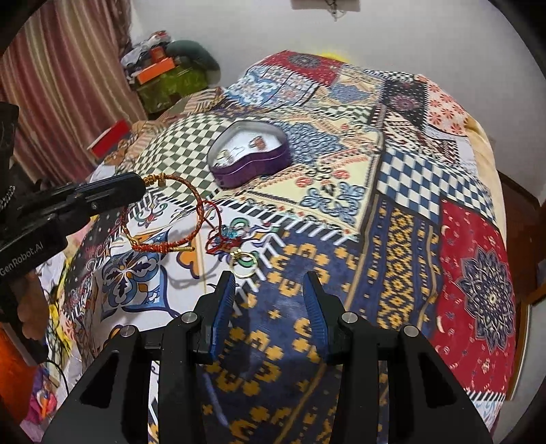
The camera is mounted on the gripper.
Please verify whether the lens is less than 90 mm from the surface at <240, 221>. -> No.
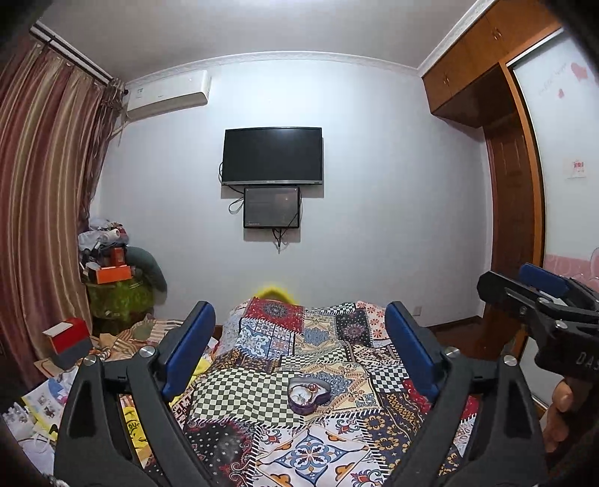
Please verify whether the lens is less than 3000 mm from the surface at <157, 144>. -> Yes.
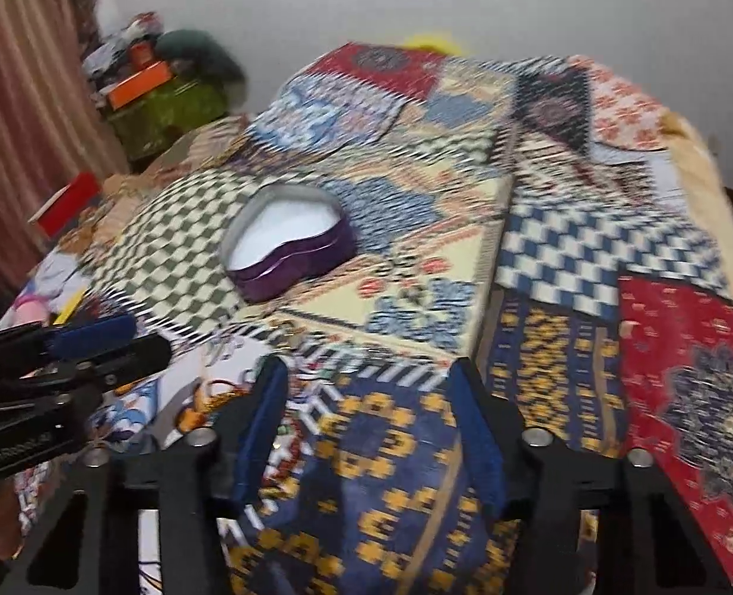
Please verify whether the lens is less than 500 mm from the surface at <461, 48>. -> No.
